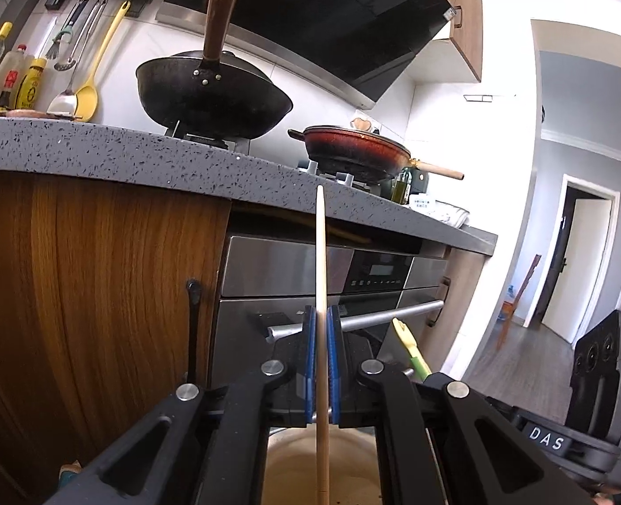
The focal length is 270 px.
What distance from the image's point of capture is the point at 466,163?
3.325 ft

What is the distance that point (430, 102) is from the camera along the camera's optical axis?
1.145 m

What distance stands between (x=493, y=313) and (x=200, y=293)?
3.679 feet

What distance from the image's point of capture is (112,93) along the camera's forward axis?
50.9cm

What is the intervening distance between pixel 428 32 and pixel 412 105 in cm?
51.2

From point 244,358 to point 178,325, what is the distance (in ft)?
0.367

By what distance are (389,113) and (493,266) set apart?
0.852 meters

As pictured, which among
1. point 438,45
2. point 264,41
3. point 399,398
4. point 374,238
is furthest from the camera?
point 438,45

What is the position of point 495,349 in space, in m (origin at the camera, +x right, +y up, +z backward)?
(1.617, -0.859, -1.872)

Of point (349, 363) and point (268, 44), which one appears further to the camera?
point (268, 44)

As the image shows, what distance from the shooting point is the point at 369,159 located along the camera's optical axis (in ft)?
2.173

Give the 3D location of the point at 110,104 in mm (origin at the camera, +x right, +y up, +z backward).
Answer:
(-562, 408, -516)

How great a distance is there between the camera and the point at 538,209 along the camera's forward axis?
252.0 cm

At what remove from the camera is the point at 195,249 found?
266 mm

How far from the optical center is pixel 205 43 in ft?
0.873

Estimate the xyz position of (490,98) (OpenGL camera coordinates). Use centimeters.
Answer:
(81.4, 70.2, -89.1)

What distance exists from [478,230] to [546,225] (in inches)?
107.43

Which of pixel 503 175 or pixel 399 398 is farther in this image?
pixel 503 175

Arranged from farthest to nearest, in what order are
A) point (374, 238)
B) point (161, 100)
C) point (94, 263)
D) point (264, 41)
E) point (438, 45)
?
1. point (438, 45)
2. point (264, 41)
3. point (374, 238)
4. point (161, 100)
5. point (94, 263)

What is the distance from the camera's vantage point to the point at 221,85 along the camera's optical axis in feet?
1.215

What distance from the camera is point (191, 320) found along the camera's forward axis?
266 millimetres

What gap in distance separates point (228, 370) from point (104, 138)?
31.4 centimetres

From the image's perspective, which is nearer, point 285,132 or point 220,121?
point 220,121
